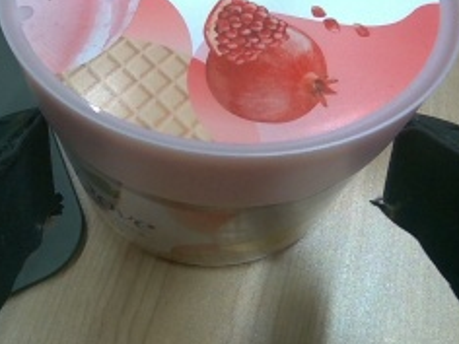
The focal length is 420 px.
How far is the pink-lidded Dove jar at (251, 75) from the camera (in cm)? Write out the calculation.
True span: about 6.7 cm
Edges: (28, 75), (444, 75)
Span in the image = 444 - 28 = 416 px
Distance from the camera = focal length * true span / span in the image = 420 * 6.7 / 416 = 6.8 cm
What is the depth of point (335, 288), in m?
0.121
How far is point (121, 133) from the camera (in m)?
0.063
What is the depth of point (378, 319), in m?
0.117
